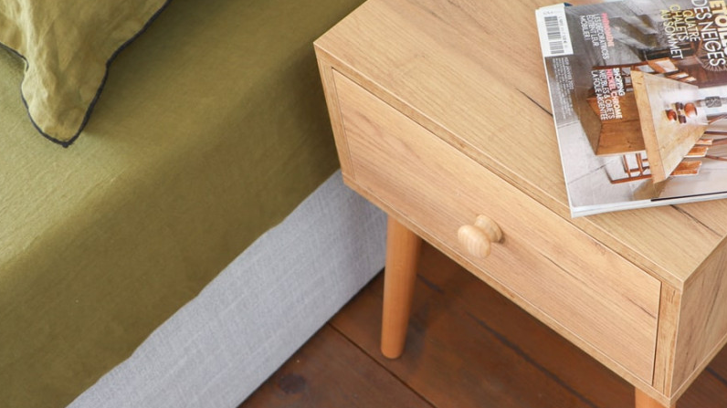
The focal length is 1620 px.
the nightstand tabletop located at (511,131) compared to the tapered wooden table leg located at (398,286), nearer: the nightstand tabletop
pixel (426,393) compared to pixel (435,107), nearer: pixel (435,107)
pixel (621,186) depth estimate: 3.9 feet
the drawer located at (525,225) range from camera: 4.1 feet
